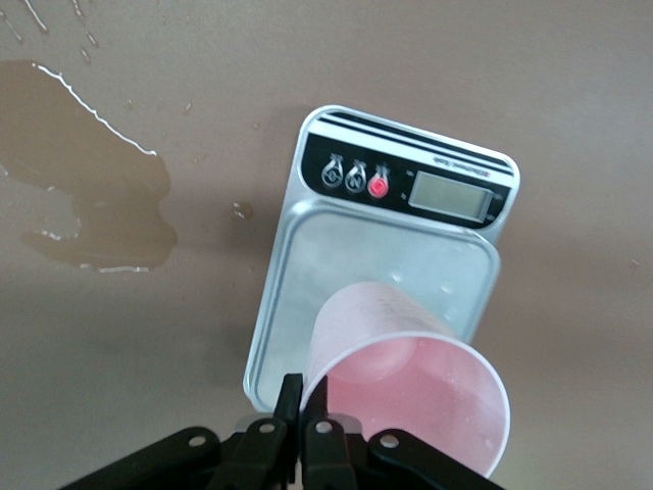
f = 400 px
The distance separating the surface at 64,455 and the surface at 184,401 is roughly 0.091m.
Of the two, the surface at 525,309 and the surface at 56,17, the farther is the surface at 525,309.
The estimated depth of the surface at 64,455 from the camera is 0.279m.
